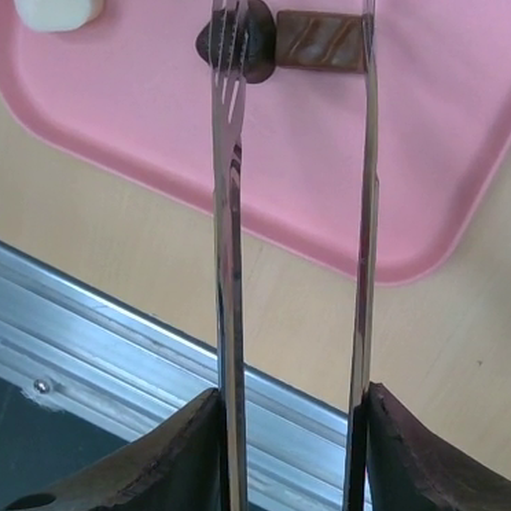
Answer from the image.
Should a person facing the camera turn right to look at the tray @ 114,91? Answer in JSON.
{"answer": "yes"}
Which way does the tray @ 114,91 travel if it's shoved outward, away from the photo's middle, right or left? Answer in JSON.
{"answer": "left"}
